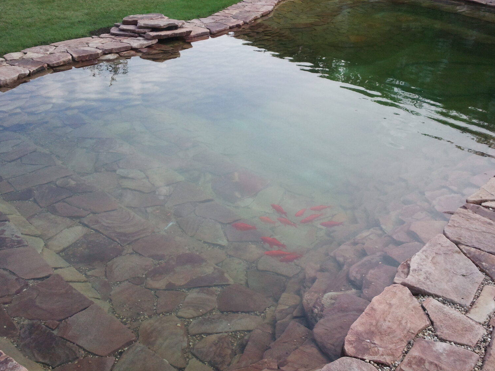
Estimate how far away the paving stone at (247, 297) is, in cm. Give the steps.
Opposite edges: (217, 300), (272, 301)
Physical size ~ 38.0 cm
Size in the image = sqrt((272 - 217)**2 + (301 - 300)**2) = 55 px
Focal length ~ 390 px
Depth = focal length * physical size / size in the image = 390 * 38.0 / 55 = 269.5 cm
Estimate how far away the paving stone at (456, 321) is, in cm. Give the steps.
Opposite edges: (422, 305), (481, 336)
Physical size ~ 37.5 cm
Size in the image = sqrt((481 - 422)**2 + (336 - 305)**2) = 67 px
Depth = focal length * physical size / size in the image = 390 * 37.5 / 67 = 218.3 cm
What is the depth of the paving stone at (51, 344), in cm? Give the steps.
Opposite edges: (24, 323), (74, 358)
Physical size ~ 35.3 cm
Size in the image = sqrt((74 - 24)**2 + (358 - 323)**2) = 61 px
Depth = focal length * physical size / size in the image = 390 * 35.3 / 61 = 225.7 cm
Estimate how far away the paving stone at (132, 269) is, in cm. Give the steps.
Opposite edges: (106, 273), (152, 260)
Physical size ~ 35.8 cm
Size in the image = sqrt((152 - 106)**2 + (273 - 260)**2) = 48 px
Depth = focal length * physical size / size in the image = 390 * 35.8 / 48 = 290.9 cm
